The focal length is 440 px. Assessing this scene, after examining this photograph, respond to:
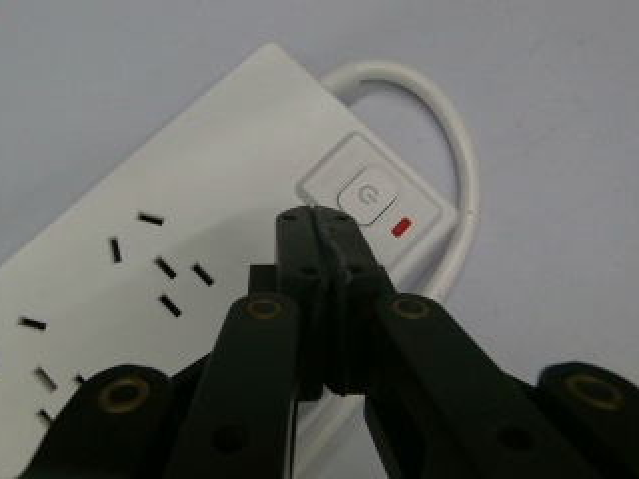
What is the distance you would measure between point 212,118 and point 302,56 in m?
0.055

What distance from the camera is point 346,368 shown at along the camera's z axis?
80 millimetres

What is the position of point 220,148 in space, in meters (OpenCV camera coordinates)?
(-0.031, -0.028, 0.132)

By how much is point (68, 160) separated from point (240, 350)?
12.6 cm

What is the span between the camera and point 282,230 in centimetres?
9.4

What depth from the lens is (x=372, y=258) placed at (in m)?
0.085

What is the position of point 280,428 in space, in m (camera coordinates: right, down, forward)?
(-0.005, 0.022, 0.051)

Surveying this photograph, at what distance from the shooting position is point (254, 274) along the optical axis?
0.089 metres

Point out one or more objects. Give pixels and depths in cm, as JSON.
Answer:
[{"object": "small red indicator", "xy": [402, 228], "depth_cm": 13.1}, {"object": "power button", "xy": [368, 188], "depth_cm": 13.2}, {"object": "strip", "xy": [158, 230], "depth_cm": 12.5}]

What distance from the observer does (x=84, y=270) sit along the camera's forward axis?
0.393 ft

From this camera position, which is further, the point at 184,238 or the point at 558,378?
the point at 184,238

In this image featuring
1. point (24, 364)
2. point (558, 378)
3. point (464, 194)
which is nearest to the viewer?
point (558, 378)

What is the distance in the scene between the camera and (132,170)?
0.128m

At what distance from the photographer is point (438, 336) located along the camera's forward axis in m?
0.069

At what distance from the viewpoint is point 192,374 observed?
69mm

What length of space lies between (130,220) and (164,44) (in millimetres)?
81

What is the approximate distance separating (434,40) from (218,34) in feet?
0.281

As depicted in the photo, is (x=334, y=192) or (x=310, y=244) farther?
(x=334, y=192)
